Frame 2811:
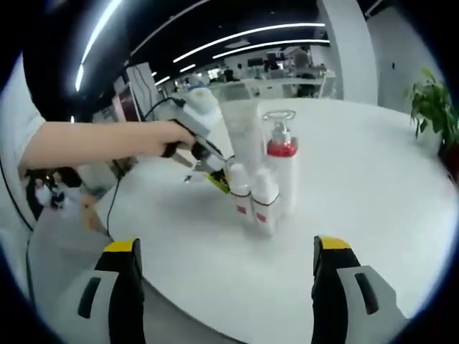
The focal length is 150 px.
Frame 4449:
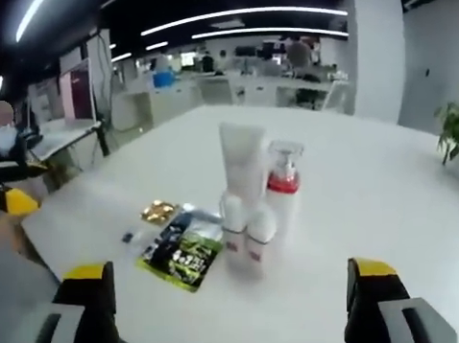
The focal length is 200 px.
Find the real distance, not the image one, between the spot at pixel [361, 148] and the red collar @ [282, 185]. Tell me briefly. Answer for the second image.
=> Just about 54.2 cm.
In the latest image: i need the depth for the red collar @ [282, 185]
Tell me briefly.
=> Depth: 22.5 cm.
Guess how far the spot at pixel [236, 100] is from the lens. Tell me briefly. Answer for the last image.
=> 207.0 cm, roughly.
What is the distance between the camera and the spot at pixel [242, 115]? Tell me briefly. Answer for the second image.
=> Somewhere near 98.7 cm.
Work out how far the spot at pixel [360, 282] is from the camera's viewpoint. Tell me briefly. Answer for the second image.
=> I'd say 6.8 cm.
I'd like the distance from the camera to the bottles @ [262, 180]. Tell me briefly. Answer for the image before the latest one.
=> That's 16.4 cm.
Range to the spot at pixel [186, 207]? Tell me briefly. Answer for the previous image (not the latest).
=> It's about 32.5 cm away.
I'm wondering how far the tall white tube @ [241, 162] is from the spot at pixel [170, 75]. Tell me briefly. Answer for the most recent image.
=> It's about 321.2 cm.
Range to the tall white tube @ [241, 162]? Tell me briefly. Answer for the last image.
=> I'd estimate 24.2 cm.
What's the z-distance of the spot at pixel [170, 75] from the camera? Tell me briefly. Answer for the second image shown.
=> 290.0 cm from the camera.
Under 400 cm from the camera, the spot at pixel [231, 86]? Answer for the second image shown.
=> yep
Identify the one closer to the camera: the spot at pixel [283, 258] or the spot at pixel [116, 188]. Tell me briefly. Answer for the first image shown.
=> Pretty sure it's the spot at pixel [283, 258].
